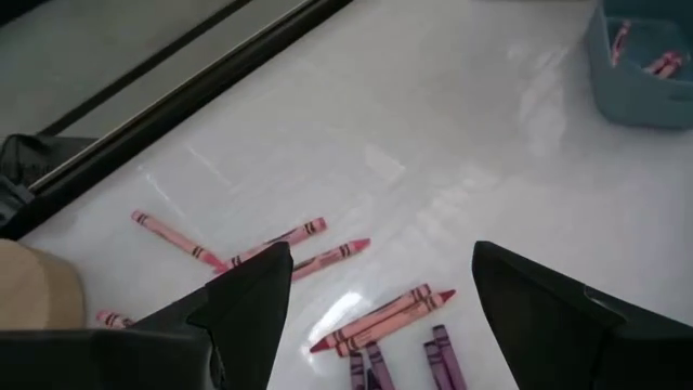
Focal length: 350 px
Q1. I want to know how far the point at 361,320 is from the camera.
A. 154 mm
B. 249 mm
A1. B

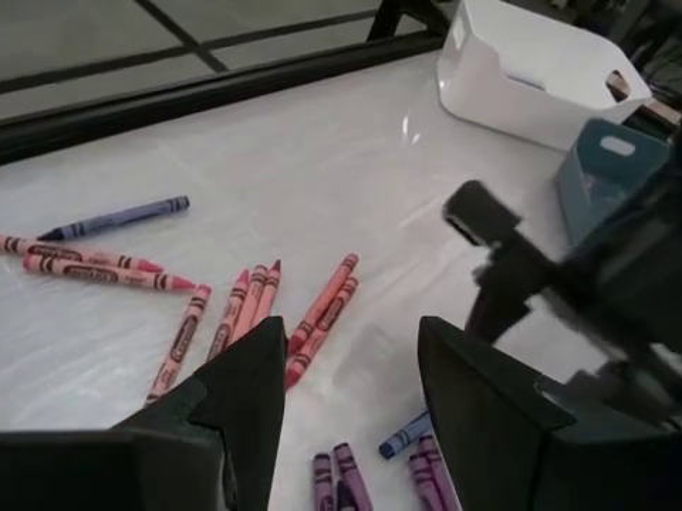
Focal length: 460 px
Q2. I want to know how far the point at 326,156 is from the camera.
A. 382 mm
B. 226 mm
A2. A

